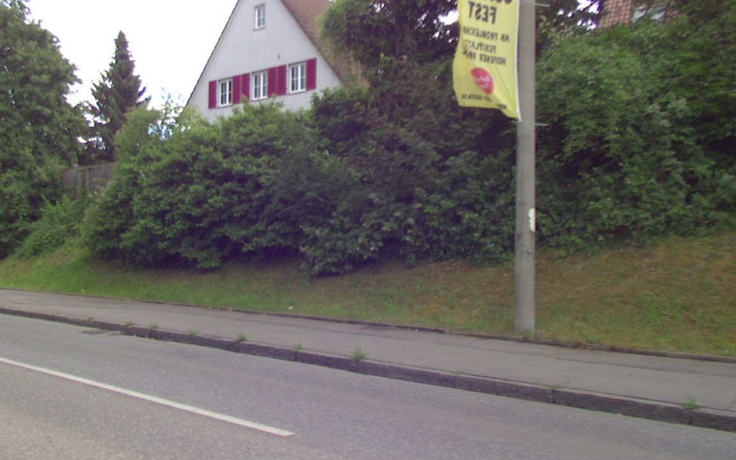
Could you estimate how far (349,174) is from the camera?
13.2 m

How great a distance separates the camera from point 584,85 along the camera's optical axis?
1131 centimetres

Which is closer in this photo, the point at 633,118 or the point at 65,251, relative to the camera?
the point at 633,118

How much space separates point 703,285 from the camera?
9.88m

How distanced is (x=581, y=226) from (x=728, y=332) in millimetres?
3399

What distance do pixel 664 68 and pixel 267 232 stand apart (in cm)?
846

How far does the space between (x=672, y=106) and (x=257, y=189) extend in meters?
8.61

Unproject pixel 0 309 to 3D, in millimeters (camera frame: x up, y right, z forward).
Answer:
(-1830, -8630, 13963)

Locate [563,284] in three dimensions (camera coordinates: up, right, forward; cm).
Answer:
(-88, 319, 1107)

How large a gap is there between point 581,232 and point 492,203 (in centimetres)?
166

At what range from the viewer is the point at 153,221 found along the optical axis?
51.2ft

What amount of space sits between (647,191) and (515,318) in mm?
3139

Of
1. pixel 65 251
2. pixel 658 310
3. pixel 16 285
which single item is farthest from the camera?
pixel 65 251

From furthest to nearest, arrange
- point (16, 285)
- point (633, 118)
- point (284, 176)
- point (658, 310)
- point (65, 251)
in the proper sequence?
point (65, 251), point (16, 285), point (284, 176), point (633, 118), point (658, 310)

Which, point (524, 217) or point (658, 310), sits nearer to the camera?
point (658, 310)

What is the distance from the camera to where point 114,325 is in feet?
37.1

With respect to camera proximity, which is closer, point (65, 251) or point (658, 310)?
point (658, 310)

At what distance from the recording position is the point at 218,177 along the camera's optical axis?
50.0 feet

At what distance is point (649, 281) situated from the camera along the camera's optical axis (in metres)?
10.4

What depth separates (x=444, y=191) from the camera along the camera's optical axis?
1328 cm

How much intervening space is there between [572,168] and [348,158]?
5076mm

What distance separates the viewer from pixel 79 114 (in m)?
27.8

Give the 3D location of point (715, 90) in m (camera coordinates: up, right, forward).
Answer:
(2.28, 5.74, 11.52)
